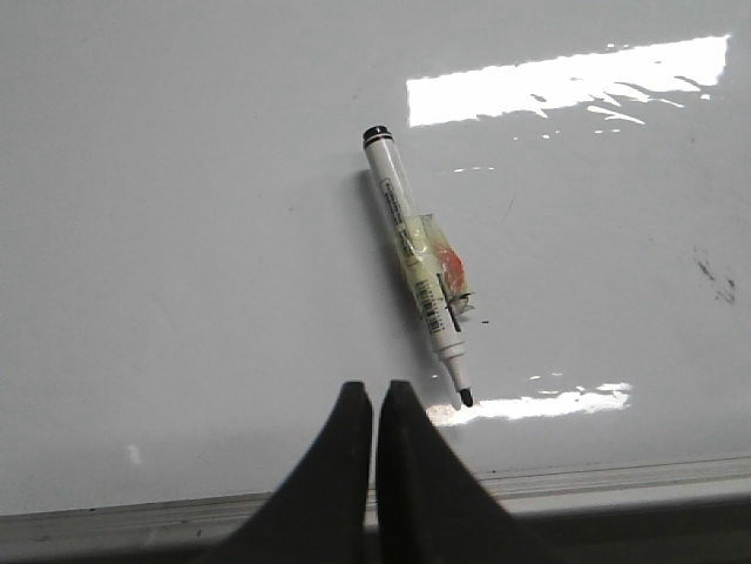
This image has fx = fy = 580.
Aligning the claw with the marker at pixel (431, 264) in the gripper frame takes 0.027 m to the right and 0.022 m down.
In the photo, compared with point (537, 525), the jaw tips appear higher.
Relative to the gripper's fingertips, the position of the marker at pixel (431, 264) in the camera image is higher.
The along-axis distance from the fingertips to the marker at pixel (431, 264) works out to 0.144 m.
